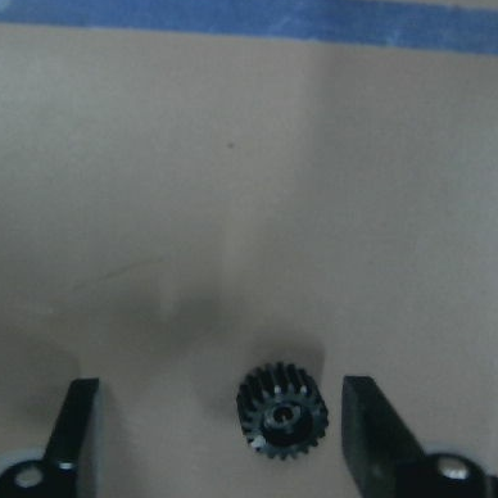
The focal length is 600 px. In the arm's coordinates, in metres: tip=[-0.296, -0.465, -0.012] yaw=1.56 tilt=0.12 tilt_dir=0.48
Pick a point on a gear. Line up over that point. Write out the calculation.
Gear: pixel (283, 408)
Spot straight below the gripper: (220, 405)
Offset right in the picture ≈ 0.015 m
Offset up in the picture ≈ 0.004 m
Picture right, in the arm's axes = (cos(yaw), sin(yaw)) = (cos(1.56), sin(1.56)) = (0.011, 1.000)
Picture up, in the arm's axes = (-sin(yaw), cos(yaw)) = (-1.000, 0.011)
Move = offset right * picture right + offset up * picture up = 0.015 * (0.011, 1.000) + 0.004 * (-1.000, 0.011) = (-0.004, 0.015) m
New position = tip + move = (-0.296, -0.465) + (-0.004, 0.015) = (-0.300, -0.450) m
Length of the move = sqrt((-0.004)^2 + 0.015^2) = 0.016 m
Lined up to begin with (within 0.02 m)? 0.016 < 0.02, so yes
